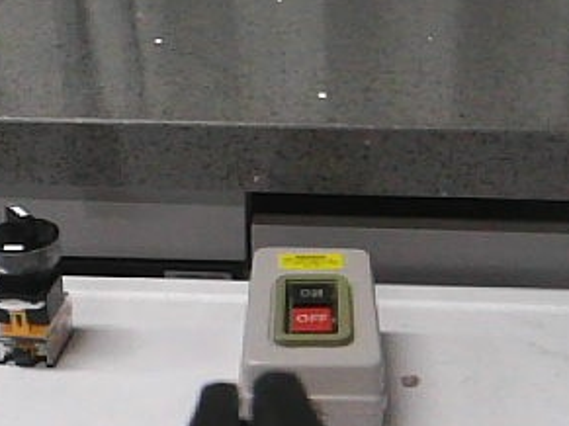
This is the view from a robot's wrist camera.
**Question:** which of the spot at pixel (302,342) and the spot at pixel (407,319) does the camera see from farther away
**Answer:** spot at pixel (407,319)

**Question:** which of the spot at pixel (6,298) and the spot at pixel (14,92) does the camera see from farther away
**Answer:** spot at pixel (14,92)

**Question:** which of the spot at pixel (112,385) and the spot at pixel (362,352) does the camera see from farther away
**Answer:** spot at pixel (112,385)

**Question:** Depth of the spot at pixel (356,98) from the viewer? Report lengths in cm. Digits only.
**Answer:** 53.8

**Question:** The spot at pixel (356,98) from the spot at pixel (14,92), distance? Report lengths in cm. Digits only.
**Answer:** 19.4

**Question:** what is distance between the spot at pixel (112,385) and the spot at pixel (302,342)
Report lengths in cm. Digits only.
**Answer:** 10.8

